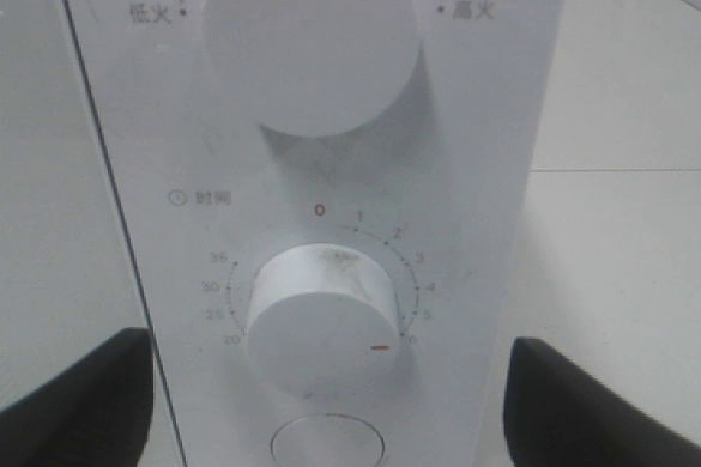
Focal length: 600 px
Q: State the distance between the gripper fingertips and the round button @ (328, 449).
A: 8.0 centimeters
